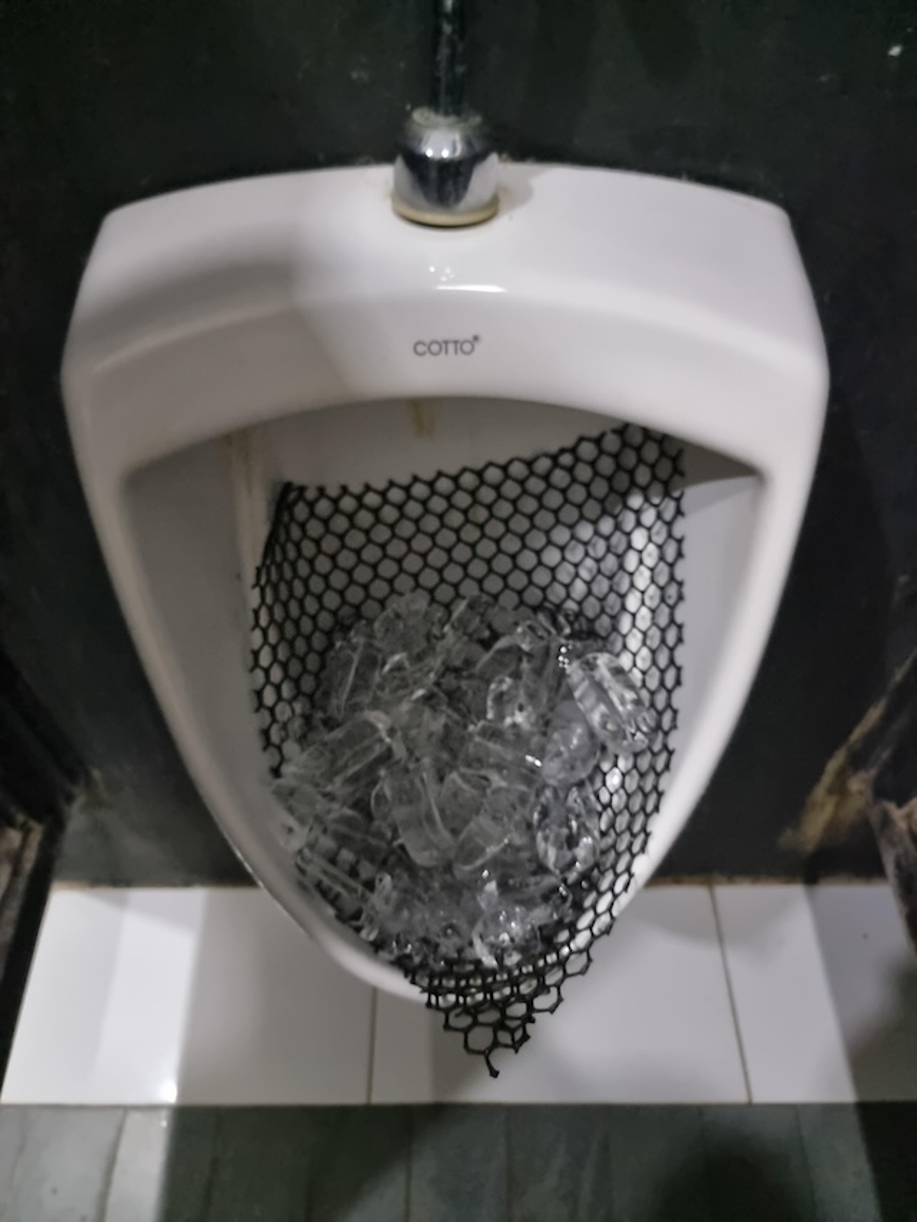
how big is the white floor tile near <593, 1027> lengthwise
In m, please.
0.223m

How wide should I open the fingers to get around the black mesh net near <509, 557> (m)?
0.260m

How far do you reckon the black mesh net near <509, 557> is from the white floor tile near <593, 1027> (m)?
0.362m

